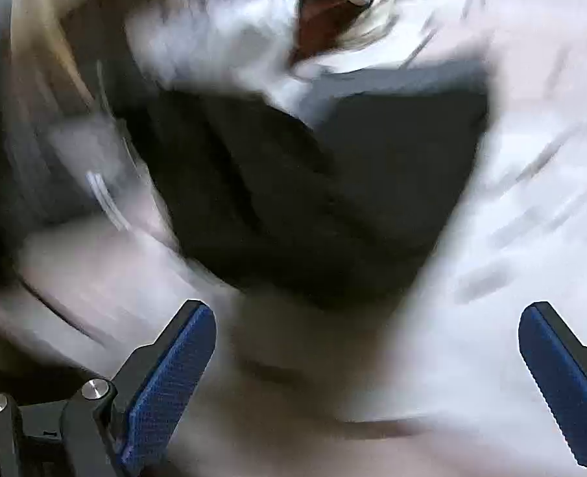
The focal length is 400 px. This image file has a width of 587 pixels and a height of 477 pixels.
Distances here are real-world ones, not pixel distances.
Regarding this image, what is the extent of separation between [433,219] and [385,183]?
2.45 inches

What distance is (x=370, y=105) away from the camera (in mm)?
420

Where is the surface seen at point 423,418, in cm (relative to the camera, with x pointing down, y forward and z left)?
(10.1, 19.6, -6.6)

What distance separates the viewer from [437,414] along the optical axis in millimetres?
194

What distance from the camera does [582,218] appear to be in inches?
9.01

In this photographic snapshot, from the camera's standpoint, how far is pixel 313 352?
251mm

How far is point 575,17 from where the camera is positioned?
41.9cm

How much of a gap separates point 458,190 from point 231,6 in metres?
0.447

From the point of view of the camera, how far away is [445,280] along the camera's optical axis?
0.245 m

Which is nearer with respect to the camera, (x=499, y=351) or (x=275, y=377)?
(x=499, y=351)

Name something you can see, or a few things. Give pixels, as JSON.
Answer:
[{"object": "dark mass", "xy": [340, 190]}]

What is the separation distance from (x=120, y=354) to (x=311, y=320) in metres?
0.169

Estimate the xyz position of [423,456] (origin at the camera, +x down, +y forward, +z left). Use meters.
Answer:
(0.118, 0.182, -0.062)

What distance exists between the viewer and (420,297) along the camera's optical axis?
245mm

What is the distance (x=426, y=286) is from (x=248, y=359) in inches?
5.07

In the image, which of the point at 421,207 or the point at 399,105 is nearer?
the point at 421,207

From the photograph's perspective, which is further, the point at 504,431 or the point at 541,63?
the point at 541,63

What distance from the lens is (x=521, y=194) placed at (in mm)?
265
